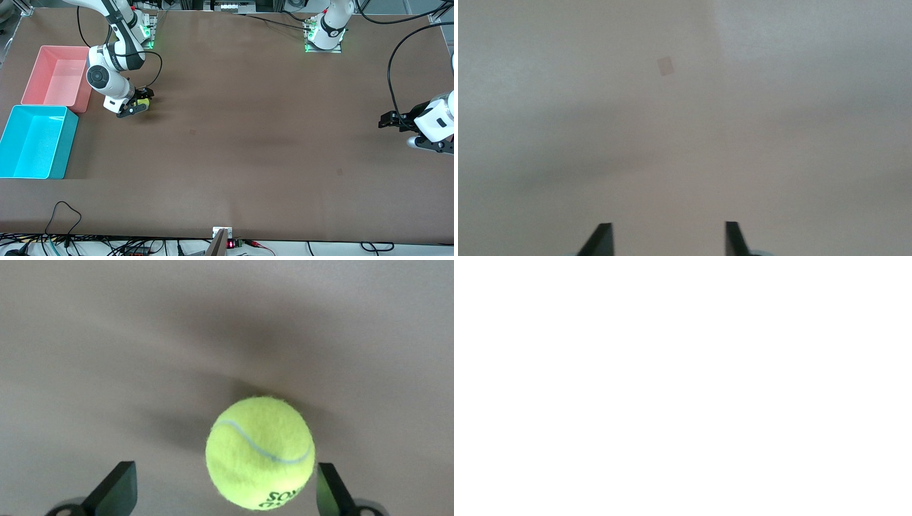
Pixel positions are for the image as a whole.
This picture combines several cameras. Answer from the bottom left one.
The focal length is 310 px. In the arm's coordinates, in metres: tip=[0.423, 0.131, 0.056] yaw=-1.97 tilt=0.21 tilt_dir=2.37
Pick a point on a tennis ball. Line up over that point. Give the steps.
Tennis ball: at (260, 452)
Going straight down, the gripper lands at: (231, 464)
Gap right in the picture ≈ 0.016 m
Gap up in the picture ≈ 0.008 m
Picture right, in the arm's axes = (cos(yaw), sin(yaw)) = (cos(-1.97), sin(-1.97)) = (-0.389, -0.921)
Picture up, in the arm's axes = (-sin(yaw), cos(yaw)) = (0.921, -0.389)
Move = gap right · picture right + gap up · picture up = 0.016 · (-0.389, -0.921) + 0.008 · (0.921, -0.389) = (0.001, -0.018) m
Target = tip + move = (0.423, 0.131) + (0.001, -0.018) = (0.424, 0.113) m
Length of the move = √(0.001² + (-0.018)²) = 0.018 m
Lined up already (within 0.02 m)? 0.018 < 0.02, so yes
